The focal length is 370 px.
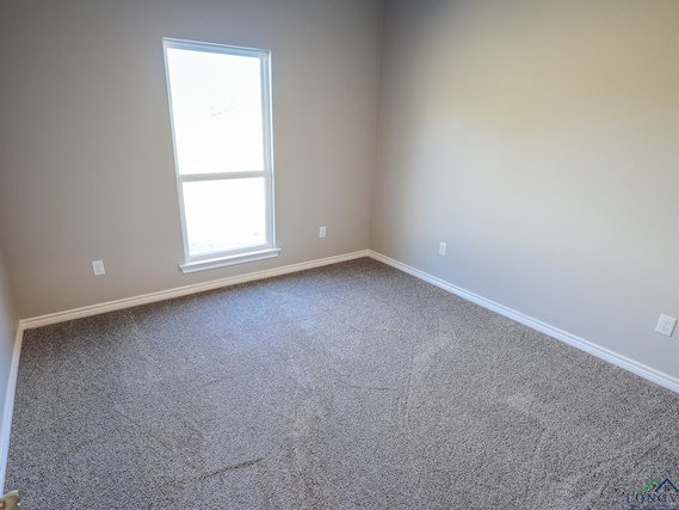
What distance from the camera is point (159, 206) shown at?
2874mm

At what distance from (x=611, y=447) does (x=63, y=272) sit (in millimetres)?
3457

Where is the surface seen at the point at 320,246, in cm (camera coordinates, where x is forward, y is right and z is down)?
(387, -20, -9)

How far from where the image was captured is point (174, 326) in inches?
106

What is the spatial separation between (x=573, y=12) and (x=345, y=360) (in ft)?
8.25

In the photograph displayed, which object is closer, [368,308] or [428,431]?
[428,431]

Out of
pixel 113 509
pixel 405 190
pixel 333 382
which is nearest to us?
pixel 113 509

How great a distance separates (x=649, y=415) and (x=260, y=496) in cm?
201

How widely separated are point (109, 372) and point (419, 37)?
134 inches

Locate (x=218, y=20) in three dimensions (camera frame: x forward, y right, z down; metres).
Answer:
(2.71, -0.89, -1.72)

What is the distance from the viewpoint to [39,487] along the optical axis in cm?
146

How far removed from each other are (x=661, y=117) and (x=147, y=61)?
3150 millimetres

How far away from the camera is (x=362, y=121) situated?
145 inches

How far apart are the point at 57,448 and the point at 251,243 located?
2.14 m

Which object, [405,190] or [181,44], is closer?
[181,44]

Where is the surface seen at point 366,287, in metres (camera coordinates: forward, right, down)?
(3.46, 0.25, 0.30)

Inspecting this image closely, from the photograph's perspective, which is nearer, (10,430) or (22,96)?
(10,430)

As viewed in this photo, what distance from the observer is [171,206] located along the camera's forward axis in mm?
2922

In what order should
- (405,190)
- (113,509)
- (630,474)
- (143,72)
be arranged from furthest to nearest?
(405,190)
(143,72)
(630,474)
(113,509)

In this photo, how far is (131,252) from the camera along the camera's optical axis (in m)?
2.87

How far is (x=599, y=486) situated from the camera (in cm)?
159

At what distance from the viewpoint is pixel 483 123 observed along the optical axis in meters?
2.88

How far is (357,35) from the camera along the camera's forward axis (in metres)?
3.39
